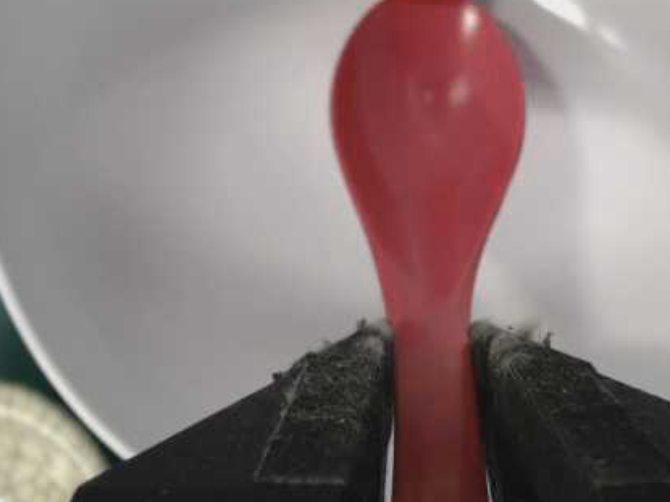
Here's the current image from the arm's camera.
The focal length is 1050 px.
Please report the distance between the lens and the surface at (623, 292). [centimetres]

About 21.9 cm from the camera.

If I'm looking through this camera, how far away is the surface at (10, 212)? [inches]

Around 7.6 in.

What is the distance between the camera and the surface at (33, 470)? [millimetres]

Approximately 260 mm.

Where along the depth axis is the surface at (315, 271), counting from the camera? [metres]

It's about 0.237 m away.

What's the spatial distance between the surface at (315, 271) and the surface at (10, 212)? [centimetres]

approx 7.1 cm

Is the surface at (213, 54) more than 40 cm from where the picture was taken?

No.

